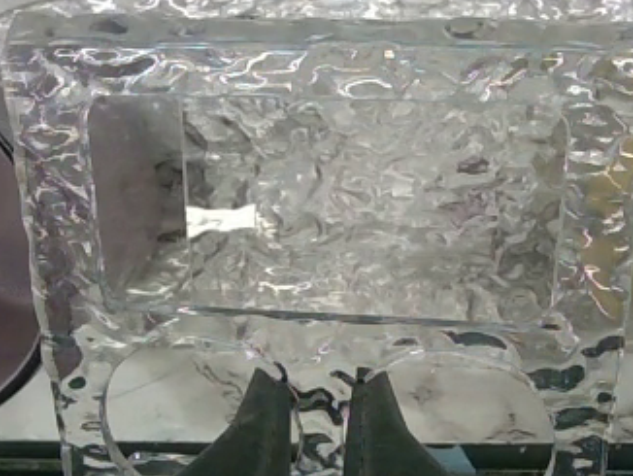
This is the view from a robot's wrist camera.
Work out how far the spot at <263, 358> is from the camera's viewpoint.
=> 5.5 in or so.
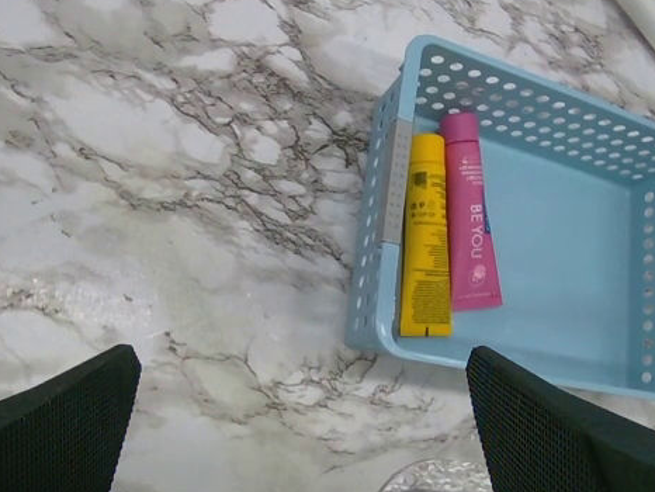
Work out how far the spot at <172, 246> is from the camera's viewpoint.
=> 14.2 in or so.
